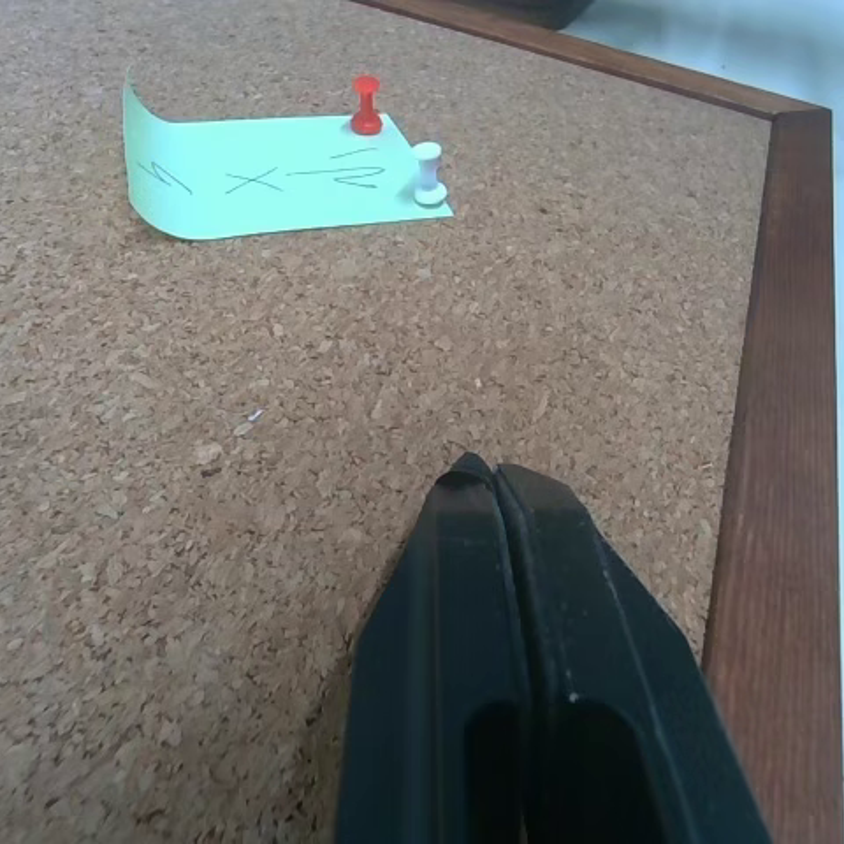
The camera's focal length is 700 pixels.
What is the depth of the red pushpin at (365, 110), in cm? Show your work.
Real size ≈ 1.5 cm
Endpoints: (365, 74), (365, 134)
Apparent size = 134 - 74 = 60 px
Distance = focal length · real size / apparent size = 700 · 1.5 / 60 = 17.5 cm
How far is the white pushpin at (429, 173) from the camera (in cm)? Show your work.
Real size ≈ 1.4 cm
Endpoints: (429, 143), (429, 206)
Apparent size = 206 - 143 = 63 px
Distance = focal length · real size / apparent size = 700 · 1.4 / 63 = 15.6 cm
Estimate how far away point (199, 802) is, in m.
0.08
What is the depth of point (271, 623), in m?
0.09
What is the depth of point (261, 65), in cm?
19.9
